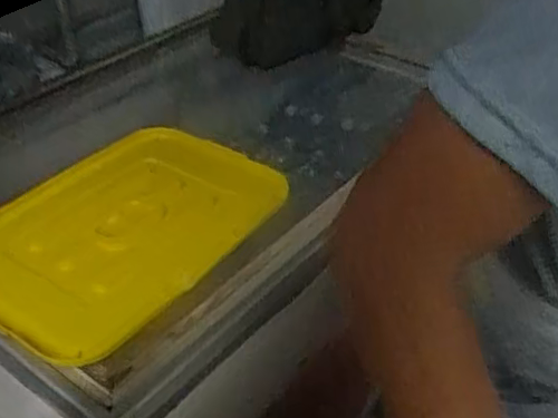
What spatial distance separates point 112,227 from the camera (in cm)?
82.6

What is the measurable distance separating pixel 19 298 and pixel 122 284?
11.4cm

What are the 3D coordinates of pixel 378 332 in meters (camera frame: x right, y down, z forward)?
(0.135, 0.168, 0.847)

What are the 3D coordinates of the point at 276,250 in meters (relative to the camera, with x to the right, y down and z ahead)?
(-0.003, 0.052, 0.791)

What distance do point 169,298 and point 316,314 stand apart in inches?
7.89

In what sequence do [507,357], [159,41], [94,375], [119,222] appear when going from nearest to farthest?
1. [507,357]
2. [94,375]
3. [119,222]
4. [159,41]

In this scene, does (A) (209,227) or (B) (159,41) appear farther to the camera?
(B) (159,41)

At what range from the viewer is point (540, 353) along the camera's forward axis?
483 millimetres

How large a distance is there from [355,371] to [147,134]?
1.619 feet

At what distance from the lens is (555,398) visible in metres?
0.503

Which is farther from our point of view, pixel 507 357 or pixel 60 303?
pixel 60 303

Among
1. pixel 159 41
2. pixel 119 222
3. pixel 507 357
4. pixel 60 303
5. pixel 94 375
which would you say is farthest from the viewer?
pixel 159 41

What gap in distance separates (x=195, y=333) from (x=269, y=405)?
0.739ft

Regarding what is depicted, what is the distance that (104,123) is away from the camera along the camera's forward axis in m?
1.336

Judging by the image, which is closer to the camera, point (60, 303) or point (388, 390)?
point (60, 303)

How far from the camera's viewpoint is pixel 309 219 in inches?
32.39

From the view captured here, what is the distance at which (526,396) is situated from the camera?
0.511 m

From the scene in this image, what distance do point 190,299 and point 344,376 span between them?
28.0 centimetres

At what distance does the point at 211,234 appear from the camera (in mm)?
824

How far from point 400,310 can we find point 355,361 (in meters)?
0.109

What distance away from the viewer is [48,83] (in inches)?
52.20

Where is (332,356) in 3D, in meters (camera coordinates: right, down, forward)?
(0.073, 0.204, 0.869)

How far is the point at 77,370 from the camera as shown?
2.181 ft
